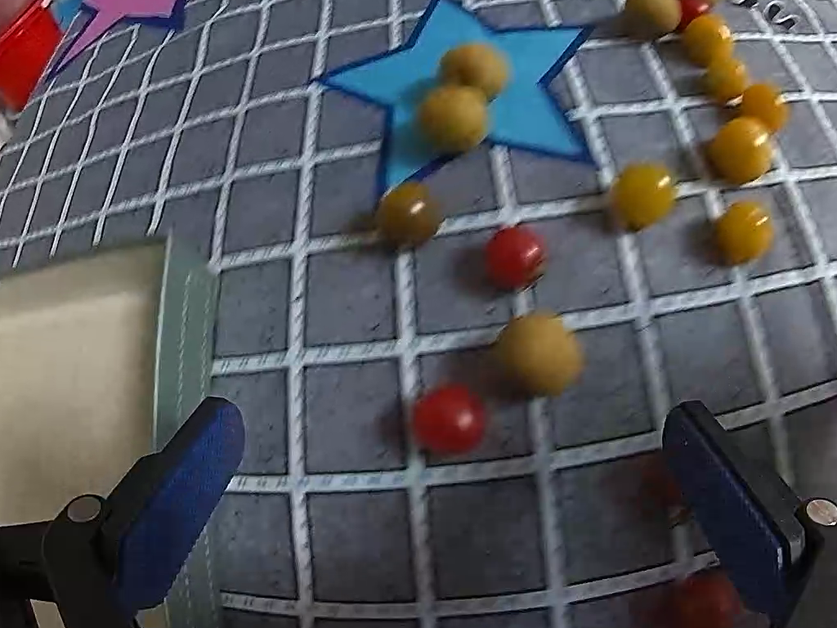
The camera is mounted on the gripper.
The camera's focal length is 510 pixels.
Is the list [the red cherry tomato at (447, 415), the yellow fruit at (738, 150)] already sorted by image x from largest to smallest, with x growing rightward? no
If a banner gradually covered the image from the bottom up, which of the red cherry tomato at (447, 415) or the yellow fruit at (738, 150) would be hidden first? the red cherry tomato
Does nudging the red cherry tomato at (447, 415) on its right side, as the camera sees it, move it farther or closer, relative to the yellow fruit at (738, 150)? farther
